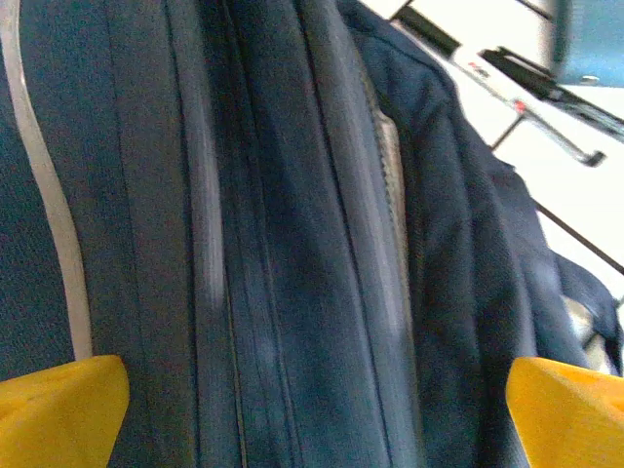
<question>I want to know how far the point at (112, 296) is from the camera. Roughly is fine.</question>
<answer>10cm.</answer>
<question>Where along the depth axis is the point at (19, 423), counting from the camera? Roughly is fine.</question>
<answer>6cm.</answer>
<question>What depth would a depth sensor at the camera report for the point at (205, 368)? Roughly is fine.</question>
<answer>9cm.</answer>
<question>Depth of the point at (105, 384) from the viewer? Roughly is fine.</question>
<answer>9cm.</answer>
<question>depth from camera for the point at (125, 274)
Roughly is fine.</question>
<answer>10cm.</answer>
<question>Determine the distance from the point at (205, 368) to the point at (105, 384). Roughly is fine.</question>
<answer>2cm.</answer>
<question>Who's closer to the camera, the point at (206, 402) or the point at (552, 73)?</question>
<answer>The point at (206, 402).</answer>
